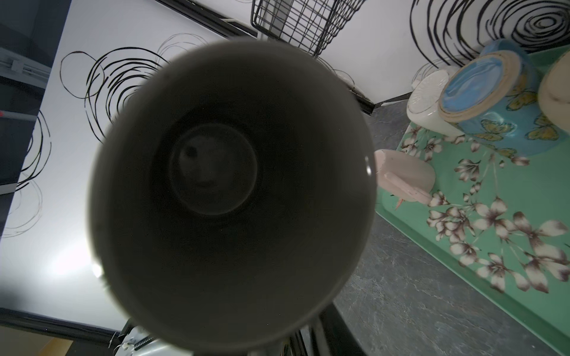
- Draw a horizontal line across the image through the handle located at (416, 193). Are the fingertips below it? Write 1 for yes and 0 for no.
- 1
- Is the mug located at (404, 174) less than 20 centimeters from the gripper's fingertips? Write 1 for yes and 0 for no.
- 0
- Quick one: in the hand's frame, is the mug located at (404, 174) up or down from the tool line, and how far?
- down by 6.9 centimeters
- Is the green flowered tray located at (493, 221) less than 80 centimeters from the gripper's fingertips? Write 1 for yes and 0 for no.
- 1
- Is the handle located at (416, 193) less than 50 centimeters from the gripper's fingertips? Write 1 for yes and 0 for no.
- 1
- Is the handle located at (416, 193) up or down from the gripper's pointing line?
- down
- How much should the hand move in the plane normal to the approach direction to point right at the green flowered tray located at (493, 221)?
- right by 29.1 centimeters and down by 8.4 centimeters
